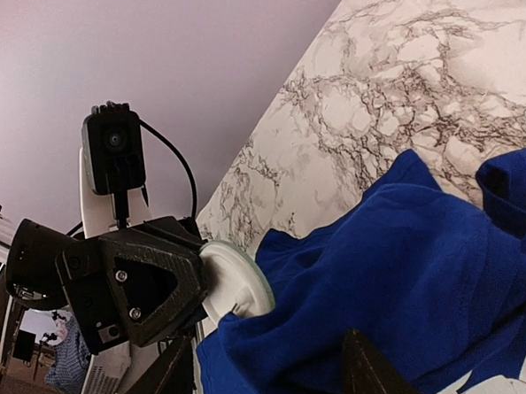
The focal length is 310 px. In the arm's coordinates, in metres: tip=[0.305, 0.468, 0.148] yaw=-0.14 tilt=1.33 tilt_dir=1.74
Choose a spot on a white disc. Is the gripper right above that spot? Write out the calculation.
White disc: at (239, 289)
Spot straight below the gripper: (264, 350)
Offset right in the picture: about 0.000 m
Offset up in the picture: about 0.021 m
Picture right, in the arm's axes = (cos(yaw), sin(yaw)) = (cos(-0.14), sin(-0.14)) = (0.990, -0.140)
Picture up, in the arm's axes = (-sin(yaw), cos(yaw)) = (0.140, 0.990)
Move = offset right * picture right + offset up * picture up = 0.000 * (0.990, -0.140) + 0.021 * (0.140, 0.990) = (0.003, 0.021) m
Goal = tip + move = (0.305, 0.468) + (0.003, 0.021) = (0.308, 0.489) m
Distance to move = sqrt(0.003^2 + 0.021^2) = 0.021 m
Lined up (within 0.02 m)? 0.021 >= 0.02, so no
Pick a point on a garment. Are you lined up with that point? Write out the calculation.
Garment: at (419, 269)
Spot straight below the gripper: (264, 350)
Offset right in the picture: about 0.042 m
Offset up in the picture: about 0.025 m
Picture right, in the arm's axes = (cos(yaw), sin(yaw)) = (cos(-0.14), sin(-0.14)) = (0.990, -0.140)
Picture up, in the arm's axes = (-sin(yaw), cos(yaw)) = (0.140, 0.990)
Move = offset right * picture right + offset up * picture up = 0.042 * (0.990, -0.140) + 0.025 * (0.140, 0.990) = (0.045, 0.019) m
Goal = tip + move = (0.305, 0.468) + (0.045, 0.019) = (0.350, 0.487) m
Distance to move = sqrt(0.045^2 + 0.019^2) = 0.049 m
Lined up (within 0.02 m)? 0.049 >= 0.02, so no
